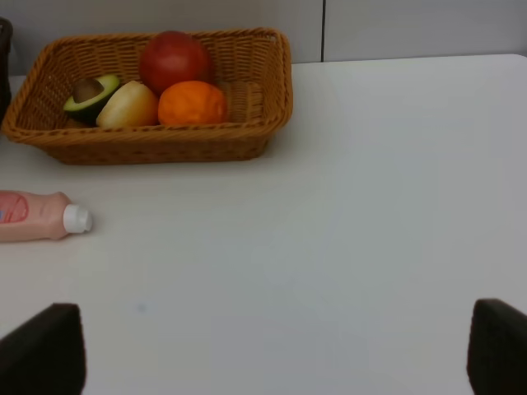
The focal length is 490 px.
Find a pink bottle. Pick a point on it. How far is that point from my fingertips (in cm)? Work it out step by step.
Where the fingertips would meet: at (281, 328), depth ≈ 12.0 cm
Pink bottle: at (30, 217), depth ≈ 45.6 cm
Ahead = object depth − fingertip depth = 45.6 − 12.0 = 33.6 cm
Right of the fingertips ≈ -21.6 cm
Down from the fingertips ≈ -1.6 cm
Straight-line distance = √(ahead² + right² + down²) = √(33.6² + (-21.6)² + (-1.6)²) = 40.0 cm
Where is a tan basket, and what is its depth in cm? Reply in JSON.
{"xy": [251, 58], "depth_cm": 61.2}
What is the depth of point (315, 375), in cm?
36.6
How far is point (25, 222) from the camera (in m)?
0.455
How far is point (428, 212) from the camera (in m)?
0.469
